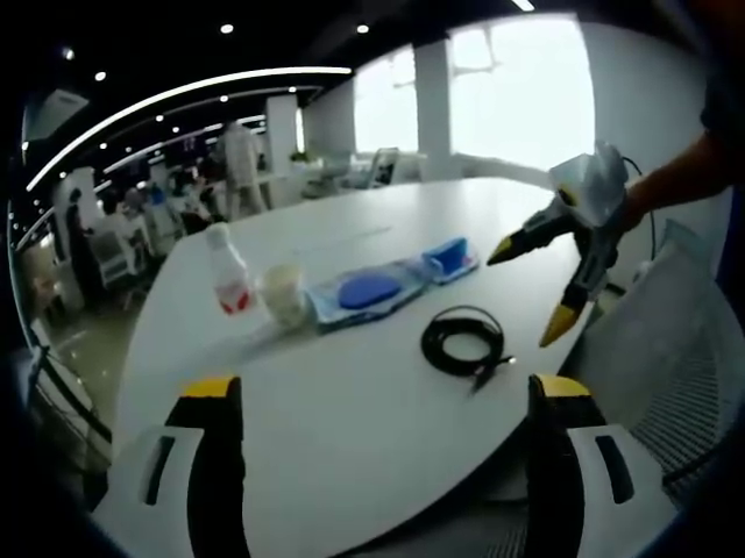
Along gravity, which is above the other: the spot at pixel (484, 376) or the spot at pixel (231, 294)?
The spot at pixel (231, 294).
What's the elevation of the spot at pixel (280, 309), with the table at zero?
Approx. 4.5 centimetres.
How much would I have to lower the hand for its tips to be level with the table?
Approx. 13.4 centimetres.
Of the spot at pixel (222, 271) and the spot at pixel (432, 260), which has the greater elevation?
The spot at pixel (222, 271).
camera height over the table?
Approx. 24.0 centimetres.
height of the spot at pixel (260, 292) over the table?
Approx. 7.7 centimetres.
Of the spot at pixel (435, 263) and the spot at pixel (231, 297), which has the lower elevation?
The spot at pixel (435, 263).
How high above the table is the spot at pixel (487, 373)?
Approx. 0.0 centimetres.
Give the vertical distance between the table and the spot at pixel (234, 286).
Approx. 10.0 centimetres.
